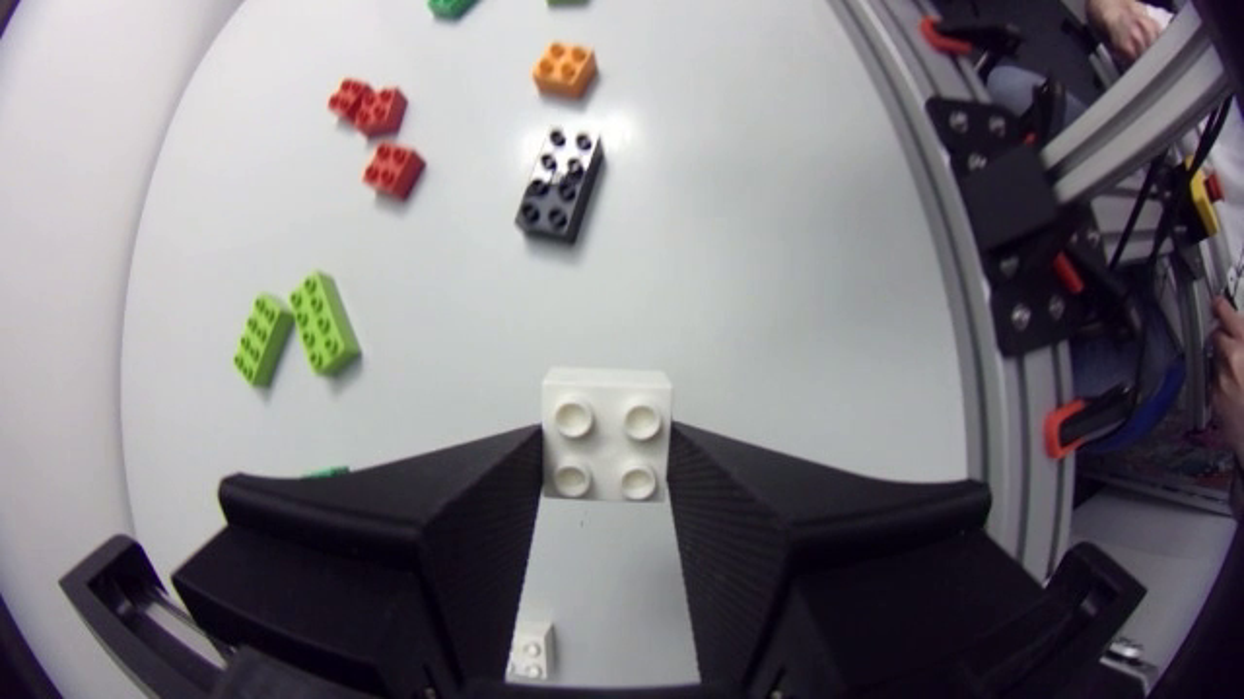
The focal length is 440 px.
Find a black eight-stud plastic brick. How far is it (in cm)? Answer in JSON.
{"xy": [558, 185], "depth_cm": 23.2}
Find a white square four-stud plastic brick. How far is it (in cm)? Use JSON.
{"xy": [607, 437], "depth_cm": 10.3}
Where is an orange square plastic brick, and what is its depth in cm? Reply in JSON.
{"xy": [564, 70], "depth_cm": 24.9}
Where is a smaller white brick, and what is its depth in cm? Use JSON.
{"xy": [529, 651], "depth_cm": 18.6}
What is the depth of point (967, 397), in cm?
19.1
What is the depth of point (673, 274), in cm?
23.5
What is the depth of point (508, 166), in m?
0.262
